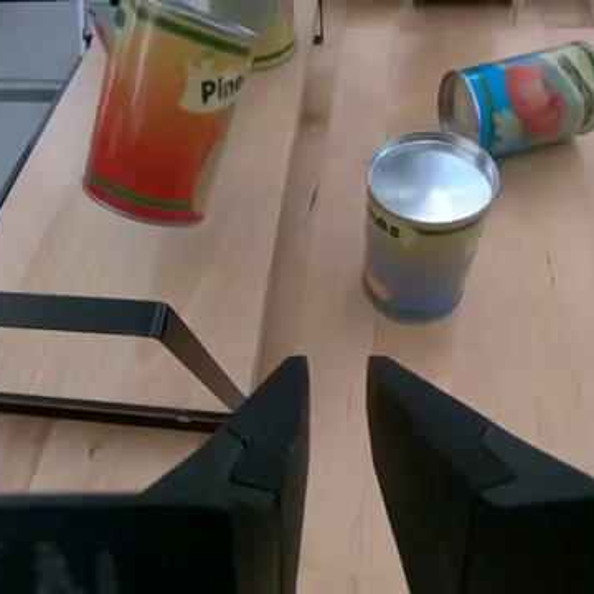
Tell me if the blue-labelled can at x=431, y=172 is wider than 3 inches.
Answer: No
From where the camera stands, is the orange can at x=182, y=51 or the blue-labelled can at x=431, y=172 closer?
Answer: The orange can
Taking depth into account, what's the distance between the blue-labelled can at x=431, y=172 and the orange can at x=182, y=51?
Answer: 13.7 centimeters
